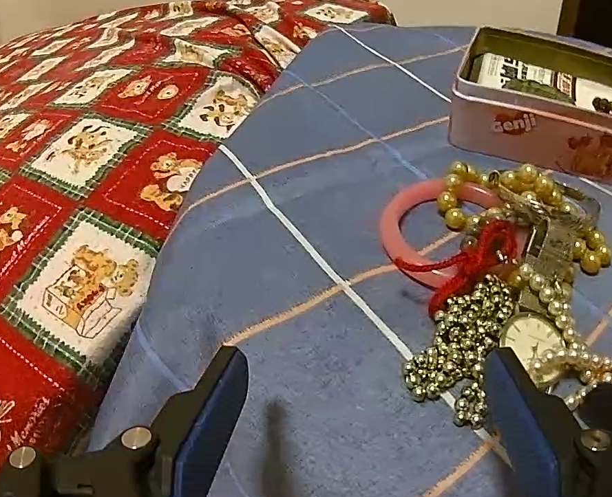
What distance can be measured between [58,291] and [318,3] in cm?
52.9

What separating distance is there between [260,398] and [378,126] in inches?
7.89

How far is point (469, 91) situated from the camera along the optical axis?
0.233 m

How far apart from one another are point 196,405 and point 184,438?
0.011 metres

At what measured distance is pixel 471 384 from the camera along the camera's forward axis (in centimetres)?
13.9

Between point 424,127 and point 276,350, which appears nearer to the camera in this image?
point 276,350

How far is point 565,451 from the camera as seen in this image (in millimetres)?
65

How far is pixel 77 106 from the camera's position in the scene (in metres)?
0.350

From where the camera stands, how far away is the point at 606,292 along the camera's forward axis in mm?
168

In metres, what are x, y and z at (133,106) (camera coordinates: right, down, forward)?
(-0.154, -0.122, 0.336)

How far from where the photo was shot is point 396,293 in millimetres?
177

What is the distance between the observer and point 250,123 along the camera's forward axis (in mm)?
281

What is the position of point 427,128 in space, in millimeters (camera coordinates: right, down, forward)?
(82, -84, 276)

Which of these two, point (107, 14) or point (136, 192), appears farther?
point (107, 14)

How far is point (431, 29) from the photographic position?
41.3 centimetres

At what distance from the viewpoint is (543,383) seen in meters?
0.134

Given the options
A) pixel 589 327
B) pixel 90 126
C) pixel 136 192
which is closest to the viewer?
pixel 589 327

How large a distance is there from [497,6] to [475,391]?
4.881ft

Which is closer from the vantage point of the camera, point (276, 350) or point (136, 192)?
point (276, 350)

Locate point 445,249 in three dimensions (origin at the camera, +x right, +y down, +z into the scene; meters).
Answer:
(0.068, 0.000, 0.199)

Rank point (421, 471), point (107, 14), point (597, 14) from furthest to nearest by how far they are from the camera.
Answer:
point (597, 14)
point (107, 14)
point (421, 471)

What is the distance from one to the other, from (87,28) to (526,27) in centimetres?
134.5

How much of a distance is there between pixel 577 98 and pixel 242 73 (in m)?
0.307
